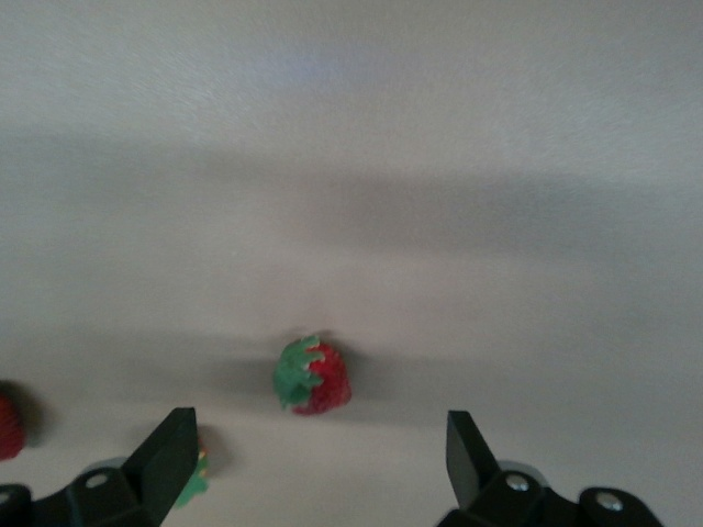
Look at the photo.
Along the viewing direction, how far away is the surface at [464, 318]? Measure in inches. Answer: approx. 7.4 in
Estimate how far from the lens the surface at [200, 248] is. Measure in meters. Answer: approx. 0.177 m
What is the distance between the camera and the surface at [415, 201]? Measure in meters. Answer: approx. 0.174 m
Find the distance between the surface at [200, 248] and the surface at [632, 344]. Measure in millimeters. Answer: approx. 198 mm
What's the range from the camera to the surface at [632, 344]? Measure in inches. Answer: approx. 7.6 in
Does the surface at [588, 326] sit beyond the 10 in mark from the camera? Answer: no
